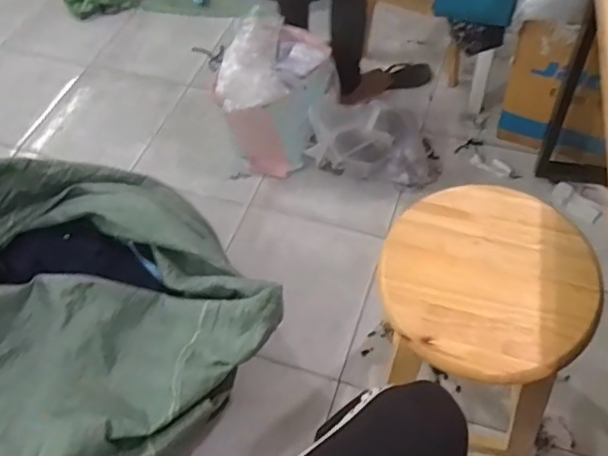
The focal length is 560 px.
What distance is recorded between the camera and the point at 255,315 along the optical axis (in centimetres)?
103.1

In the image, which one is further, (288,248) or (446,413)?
(288,248)

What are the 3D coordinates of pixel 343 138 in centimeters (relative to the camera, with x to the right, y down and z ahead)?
(10.9, -24.3, 150.1)

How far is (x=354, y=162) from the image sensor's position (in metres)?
1.538

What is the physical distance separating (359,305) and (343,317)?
50mm

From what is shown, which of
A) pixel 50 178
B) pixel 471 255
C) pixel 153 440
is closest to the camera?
pixel 471 255

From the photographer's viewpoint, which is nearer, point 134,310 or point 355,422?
point 355,422

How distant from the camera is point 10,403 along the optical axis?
98.9 cm

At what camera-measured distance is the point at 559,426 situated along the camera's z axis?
3.824 feet

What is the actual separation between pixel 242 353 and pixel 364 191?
27.19 inches

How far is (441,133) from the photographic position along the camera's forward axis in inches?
65.79

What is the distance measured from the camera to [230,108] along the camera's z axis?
1.452 meters

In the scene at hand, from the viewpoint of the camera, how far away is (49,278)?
1.056 metres

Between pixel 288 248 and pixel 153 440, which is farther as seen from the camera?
pixel 288 248

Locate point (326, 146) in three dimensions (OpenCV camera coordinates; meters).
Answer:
(0.064, -0.224, 1.512)

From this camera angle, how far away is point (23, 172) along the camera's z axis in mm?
1219

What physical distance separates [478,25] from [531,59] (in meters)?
0.183

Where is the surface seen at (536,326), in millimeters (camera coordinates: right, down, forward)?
(294, 124, 689)

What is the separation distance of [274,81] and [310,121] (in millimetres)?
143

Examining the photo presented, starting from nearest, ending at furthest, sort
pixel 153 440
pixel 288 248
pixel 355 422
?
pixel 355 422 < pixel 153 440 < pixel 288 248

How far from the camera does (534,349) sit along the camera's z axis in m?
0.677

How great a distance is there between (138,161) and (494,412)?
1.270 meters

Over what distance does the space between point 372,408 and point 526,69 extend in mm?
1127
